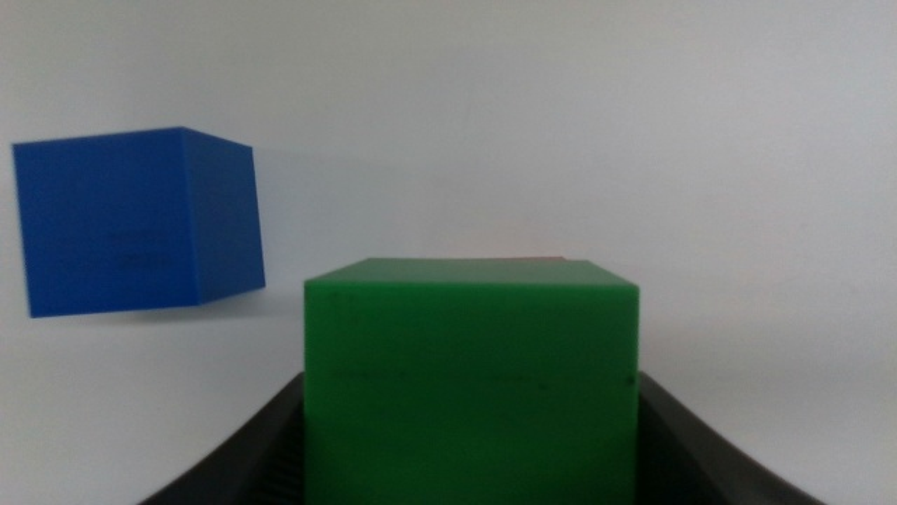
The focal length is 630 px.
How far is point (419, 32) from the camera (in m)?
0.214
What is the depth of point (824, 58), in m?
0.206
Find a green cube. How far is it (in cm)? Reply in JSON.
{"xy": [471, 352], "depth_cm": 9.8}
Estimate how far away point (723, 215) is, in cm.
20.9
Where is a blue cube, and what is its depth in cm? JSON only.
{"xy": [142, 236], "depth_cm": 17.1}
